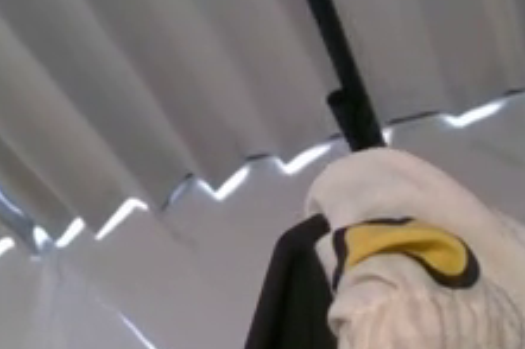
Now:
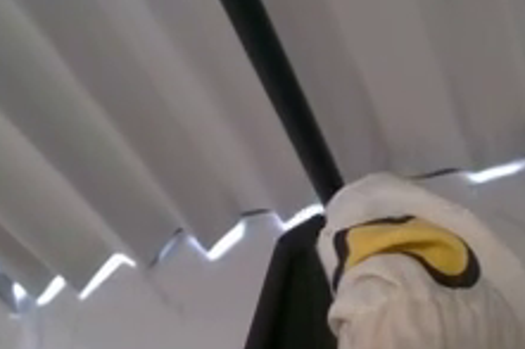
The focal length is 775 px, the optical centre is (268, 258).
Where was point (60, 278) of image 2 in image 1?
[79, 221]
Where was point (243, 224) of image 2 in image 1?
[247, 167]
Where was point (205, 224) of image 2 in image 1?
[212, 168]
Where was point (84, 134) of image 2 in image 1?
[105, 78]
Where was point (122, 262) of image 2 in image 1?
[136, 206]
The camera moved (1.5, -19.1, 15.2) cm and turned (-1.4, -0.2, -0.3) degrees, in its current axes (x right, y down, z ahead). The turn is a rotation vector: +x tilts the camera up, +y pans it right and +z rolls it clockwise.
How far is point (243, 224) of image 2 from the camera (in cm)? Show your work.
In image 1: (247, 167)
Lens distortion: small
With the camera's turn undone = (247, 167) rotated by (1.4, 0.2, 0.3) degrees = (250, 148)
Shift in y = 148 - 224 = -76 px
Pixels from centre = 148 - 258 = -110 px
Depth = (focal length * move down - pixels from centre * move ahead) / shift = (775 * (-19.1) - (-110) * 15.2) / (-76) = (-14802.5 - (-1672)) / (-76) = -13130.5 / (-76) = 172.8 cm
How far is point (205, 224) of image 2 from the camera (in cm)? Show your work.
In image 1: (212, 168)
Lens distortion: small
With the camera's turn undone = (212, 168) rotated by (1.4, 0.2, 0.3) degrees = (215, 148)
Shift in y = 148 - 224 = -76 px
Pixels from centre = 148 - 258 = -110 px
Depth = (focal length * move down - pixels from centre * move ahead) / shift = (775 * (-19.1) - (-110) * 15.2) / (-76) = (-14802.5 - (-1672)) / (-76) = -13130.5 / (-76) = 172.8 cm
